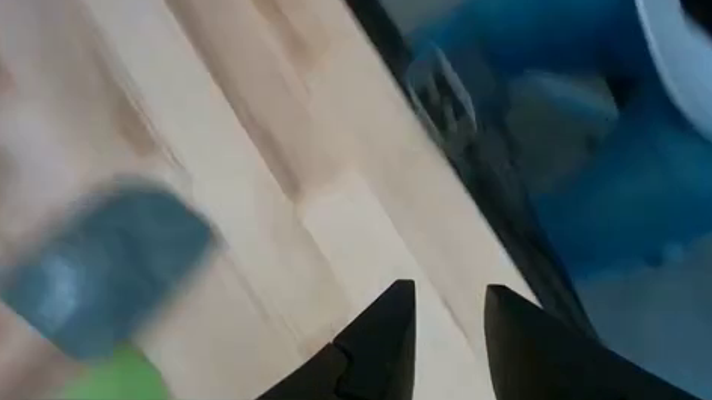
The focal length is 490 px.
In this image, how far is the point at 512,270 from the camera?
11.30 inches

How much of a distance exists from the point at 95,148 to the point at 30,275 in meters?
0.07

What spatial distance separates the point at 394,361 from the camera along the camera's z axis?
0.226 feet

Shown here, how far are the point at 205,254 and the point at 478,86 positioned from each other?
0.17 m

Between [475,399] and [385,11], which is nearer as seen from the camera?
[475,399]

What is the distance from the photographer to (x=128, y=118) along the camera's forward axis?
0.27 m

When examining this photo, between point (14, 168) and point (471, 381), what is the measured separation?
0.855 ft

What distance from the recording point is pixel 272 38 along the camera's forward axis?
0.30 m

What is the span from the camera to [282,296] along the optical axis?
26.2cm

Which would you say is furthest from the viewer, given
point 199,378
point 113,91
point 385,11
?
point 385,11

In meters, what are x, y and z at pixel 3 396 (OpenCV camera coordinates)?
(-0.159, 0.089, 0.232)

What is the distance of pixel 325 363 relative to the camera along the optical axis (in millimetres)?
70

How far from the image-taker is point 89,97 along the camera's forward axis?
10.74 inches

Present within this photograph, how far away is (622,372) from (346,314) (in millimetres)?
211

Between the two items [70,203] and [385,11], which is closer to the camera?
[70,203]

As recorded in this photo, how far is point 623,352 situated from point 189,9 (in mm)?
1283

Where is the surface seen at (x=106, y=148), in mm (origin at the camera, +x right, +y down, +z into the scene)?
(-128, -26, 267)

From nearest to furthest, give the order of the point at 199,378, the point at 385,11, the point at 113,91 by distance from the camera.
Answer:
the point at 199,378, the point at 113,91, the point at 385,11

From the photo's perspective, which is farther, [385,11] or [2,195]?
[385,11]

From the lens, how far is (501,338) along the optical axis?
0.288 ft

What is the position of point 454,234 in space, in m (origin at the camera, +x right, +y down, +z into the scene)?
(0.059, 0.021, 0.287)

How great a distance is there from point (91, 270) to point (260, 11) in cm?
17.1

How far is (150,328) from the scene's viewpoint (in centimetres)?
24.8
